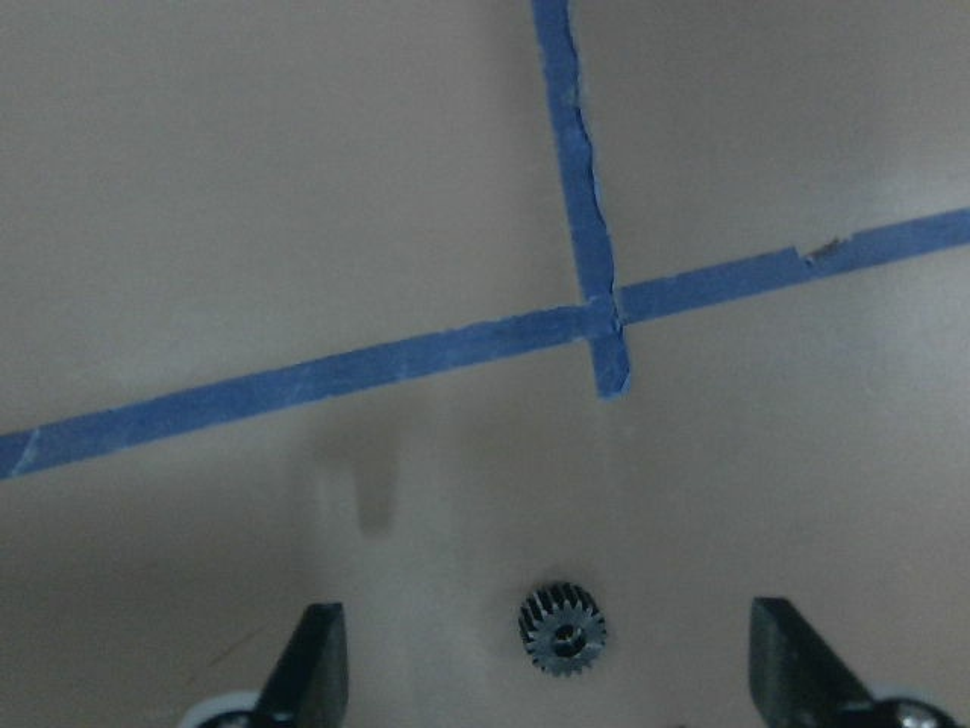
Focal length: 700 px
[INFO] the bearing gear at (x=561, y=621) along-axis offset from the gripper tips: 2.2cm.
